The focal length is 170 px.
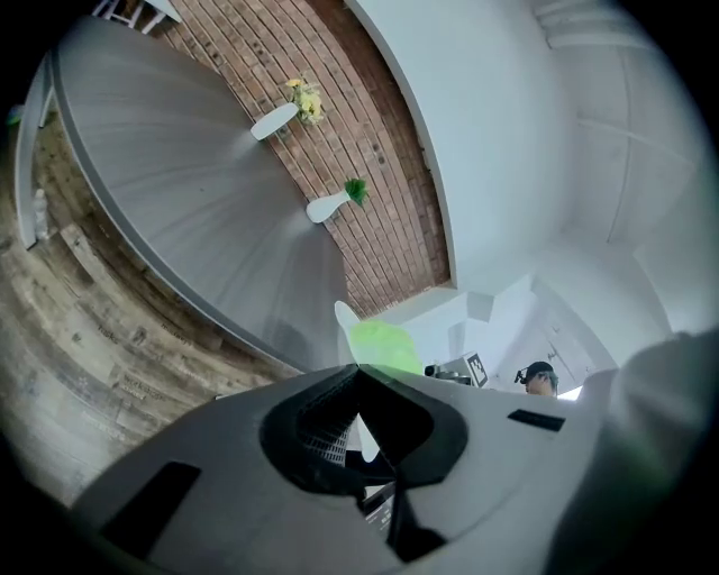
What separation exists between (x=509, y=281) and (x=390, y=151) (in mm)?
1292

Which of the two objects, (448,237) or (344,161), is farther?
(448,237)

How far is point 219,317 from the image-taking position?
19.0 cm

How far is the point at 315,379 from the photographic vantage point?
0.083m

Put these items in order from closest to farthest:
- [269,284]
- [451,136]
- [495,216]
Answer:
[269,284] < [451,136] < [495,216]

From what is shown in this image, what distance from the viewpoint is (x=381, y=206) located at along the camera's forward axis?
941mm

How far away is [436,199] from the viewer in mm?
955

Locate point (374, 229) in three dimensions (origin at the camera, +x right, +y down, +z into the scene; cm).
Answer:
(10.2, -33.9, 103.0)

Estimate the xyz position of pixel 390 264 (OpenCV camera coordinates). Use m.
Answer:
(0.233, -0.142, 1.218)

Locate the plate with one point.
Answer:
[343, 325]

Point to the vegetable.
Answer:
(384, 343)

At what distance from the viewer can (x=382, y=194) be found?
0.901m

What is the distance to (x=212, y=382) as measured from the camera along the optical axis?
628 millimetres

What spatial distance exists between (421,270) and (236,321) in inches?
51.22

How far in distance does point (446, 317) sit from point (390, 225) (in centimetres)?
98.1

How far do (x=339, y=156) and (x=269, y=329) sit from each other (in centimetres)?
87.1

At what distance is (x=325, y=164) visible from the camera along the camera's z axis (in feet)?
2.472

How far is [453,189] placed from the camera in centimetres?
79.0

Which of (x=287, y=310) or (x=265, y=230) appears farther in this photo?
(x=265, y=230)
